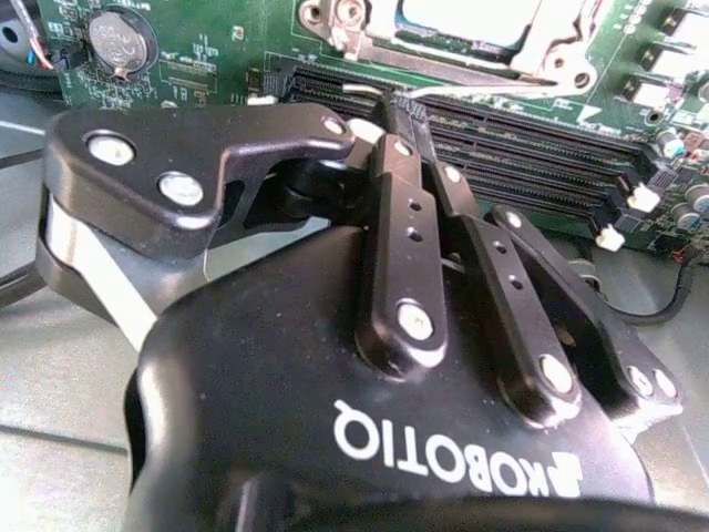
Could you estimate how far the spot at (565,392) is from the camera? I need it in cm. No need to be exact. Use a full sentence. The spot at (565,392) lies at roughly 6 cm from the camera.
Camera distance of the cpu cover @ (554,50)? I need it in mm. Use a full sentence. Seen from the camera, the cpu cover @ (554,50) lies at a depth of 140 mm.
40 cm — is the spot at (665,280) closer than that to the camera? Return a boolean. true
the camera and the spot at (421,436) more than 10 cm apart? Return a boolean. false
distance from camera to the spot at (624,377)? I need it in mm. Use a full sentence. Along the camera's viewing axis, the spot at (624,377) is 79 mm out.
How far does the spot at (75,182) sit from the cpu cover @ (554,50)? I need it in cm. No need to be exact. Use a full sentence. Measured in 3D, the distance from the cpu cover @ (554,50) to the spot at (75,182) is 14 cm.
